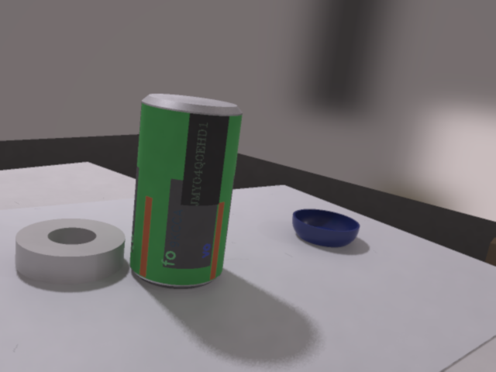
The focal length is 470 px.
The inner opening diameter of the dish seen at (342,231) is 0.060 m.
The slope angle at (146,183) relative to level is 90 degrees.
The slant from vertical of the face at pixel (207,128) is 0 degrees.
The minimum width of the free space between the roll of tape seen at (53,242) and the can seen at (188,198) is 0.005 m.
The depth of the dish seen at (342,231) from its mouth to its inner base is 0.016 m.
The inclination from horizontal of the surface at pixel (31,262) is 90 degrees.
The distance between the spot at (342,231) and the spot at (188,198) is 0.176 m.
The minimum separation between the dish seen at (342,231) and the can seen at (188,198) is 0.101 m.
